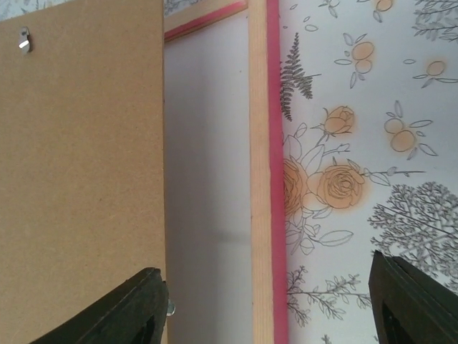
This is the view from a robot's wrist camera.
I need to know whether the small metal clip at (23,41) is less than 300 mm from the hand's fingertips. Yes.
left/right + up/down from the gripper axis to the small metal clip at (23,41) Left: 166 mm, then up: 65 mm.
